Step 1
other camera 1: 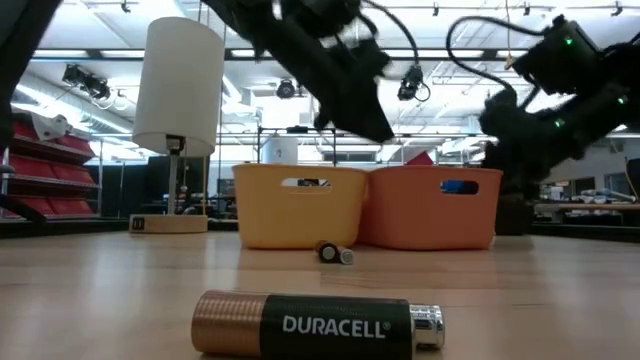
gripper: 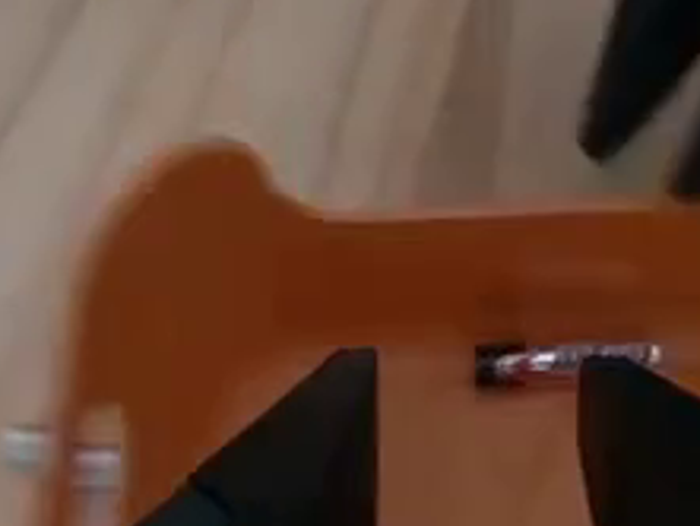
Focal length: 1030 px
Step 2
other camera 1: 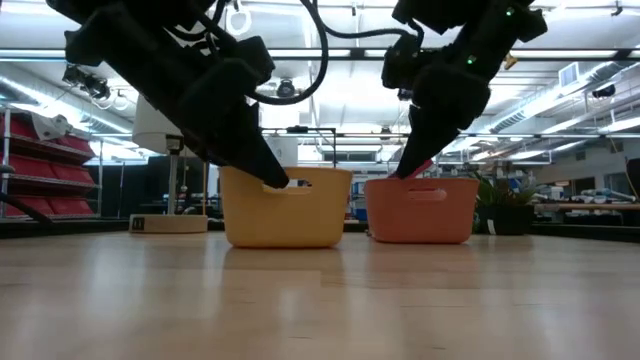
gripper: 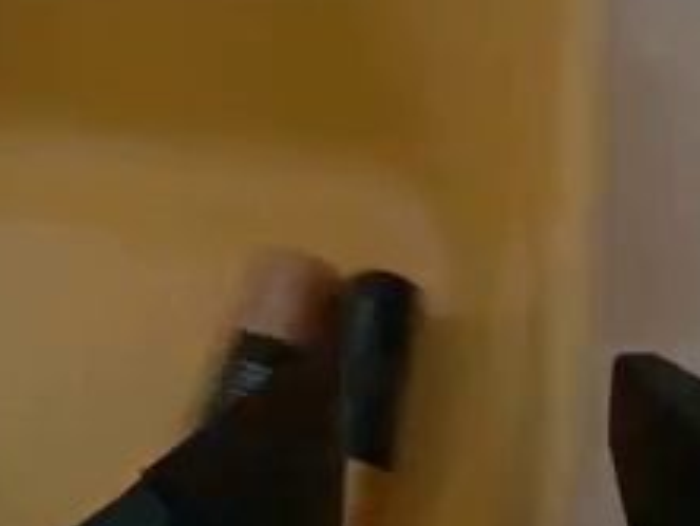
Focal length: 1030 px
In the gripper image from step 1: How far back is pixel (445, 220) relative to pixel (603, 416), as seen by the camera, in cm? roughly 13.9 cm
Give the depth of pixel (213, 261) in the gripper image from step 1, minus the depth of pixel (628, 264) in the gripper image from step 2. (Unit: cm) 4.9 cm
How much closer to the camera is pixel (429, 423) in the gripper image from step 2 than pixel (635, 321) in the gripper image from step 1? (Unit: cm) 8.8 cm
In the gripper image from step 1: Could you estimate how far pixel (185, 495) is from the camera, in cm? roughly 7.3 cm
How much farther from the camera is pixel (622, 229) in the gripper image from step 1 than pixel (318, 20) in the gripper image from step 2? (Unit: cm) 7.4 cm
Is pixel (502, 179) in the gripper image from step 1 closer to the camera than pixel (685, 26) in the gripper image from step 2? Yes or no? no
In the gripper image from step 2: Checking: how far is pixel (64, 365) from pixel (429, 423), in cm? roughly 6.4 cm
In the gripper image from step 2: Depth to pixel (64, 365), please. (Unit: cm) roughly 17.9 cm
